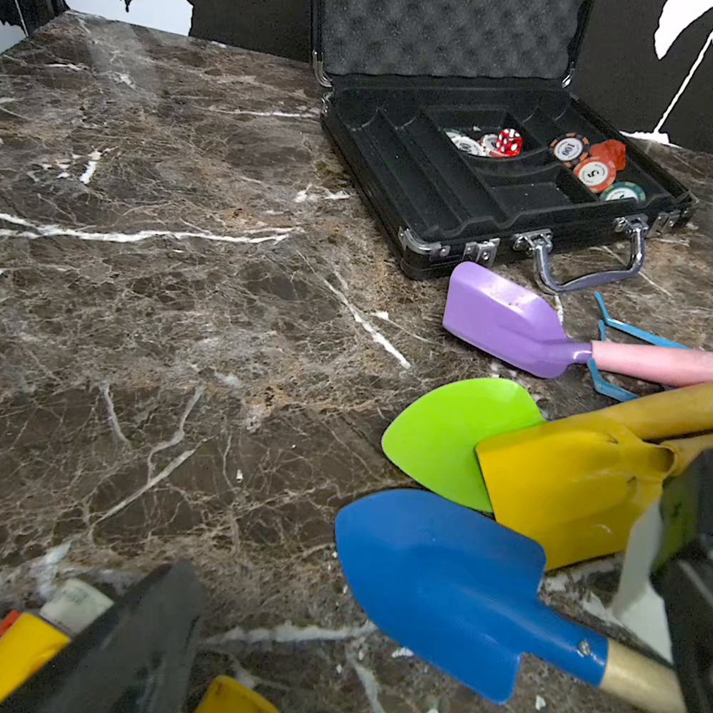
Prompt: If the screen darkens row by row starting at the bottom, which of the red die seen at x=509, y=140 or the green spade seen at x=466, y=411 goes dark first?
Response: The green spade

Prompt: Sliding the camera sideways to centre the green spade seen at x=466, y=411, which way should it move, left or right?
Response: Right

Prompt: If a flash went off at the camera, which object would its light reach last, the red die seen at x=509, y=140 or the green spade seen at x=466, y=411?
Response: The red die

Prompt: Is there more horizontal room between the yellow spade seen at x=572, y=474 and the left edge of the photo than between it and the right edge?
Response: Yes

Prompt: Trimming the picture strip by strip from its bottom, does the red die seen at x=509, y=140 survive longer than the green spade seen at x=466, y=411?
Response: Yes

